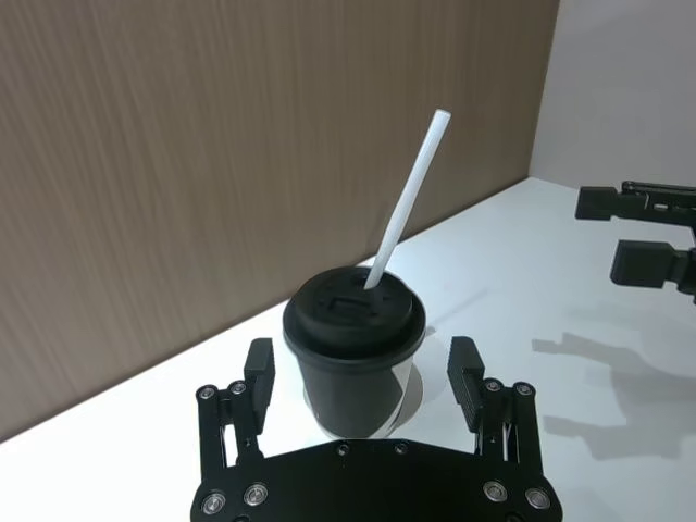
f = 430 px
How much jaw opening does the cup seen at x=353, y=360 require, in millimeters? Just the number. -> 81
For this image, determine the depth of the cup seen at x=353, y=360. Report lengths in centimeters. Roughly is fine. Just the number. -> 24
